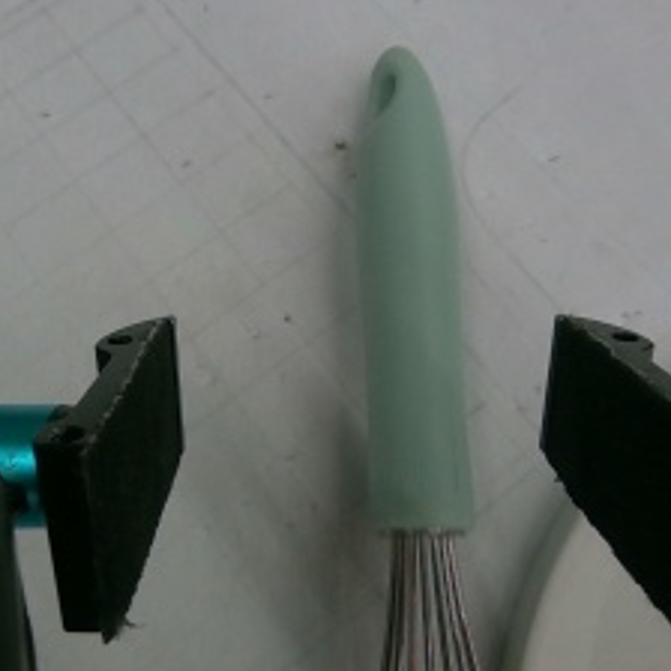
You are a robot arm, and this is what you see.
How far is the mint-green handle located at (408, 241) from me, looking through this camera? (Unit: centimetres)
15.3 centimetres or so.

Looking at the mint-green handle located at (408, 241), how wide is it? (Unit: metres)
Close to 0.022 metres.

